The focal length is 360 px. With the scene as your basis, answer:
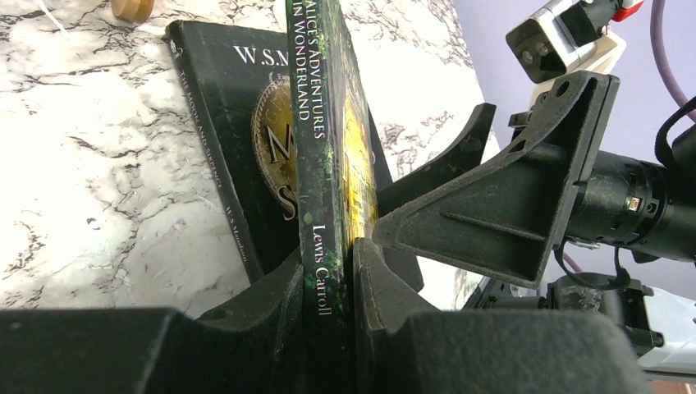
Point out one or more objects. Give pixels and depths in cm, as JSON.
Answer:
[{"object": "black book", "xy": [230, 123], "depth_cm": 19.7}]

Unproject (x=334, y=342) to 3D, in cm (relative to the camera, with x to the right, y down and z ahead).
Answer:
(-0.5, 4.2, 10.7)

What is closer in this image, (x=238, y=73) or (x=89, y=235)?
(x=89, y=235)

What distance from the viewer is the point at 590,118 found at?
0.508 ft

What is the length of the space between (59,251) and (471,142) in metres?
0.248

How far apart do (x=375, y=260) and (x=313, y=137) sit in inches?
1.74

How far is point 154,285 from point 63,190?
56 mm

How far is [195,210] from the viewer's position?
0.622 feet

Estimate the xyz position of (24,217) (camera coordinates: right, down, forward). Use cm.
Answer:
(-12.8, 0.6, 13.8)

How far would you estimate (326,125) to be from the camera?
0.379ft

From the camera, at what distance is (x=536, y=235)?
6.55 inches

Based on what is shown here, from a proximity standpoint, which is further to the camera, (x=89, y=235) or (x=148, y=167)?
(x=148, y=167)

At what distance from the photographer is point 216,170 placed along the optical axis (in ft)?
0.635

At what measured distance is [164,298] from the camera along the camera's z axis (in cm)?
17.0

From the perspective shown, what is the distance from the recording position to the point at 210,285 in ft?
0.615

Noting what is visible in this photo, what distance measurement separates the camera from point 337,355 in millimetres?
106

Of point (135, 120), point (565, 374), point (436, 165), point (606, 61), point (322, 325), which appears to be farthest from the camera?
point (436, 165)

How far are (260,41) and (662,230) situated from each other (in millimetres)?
267
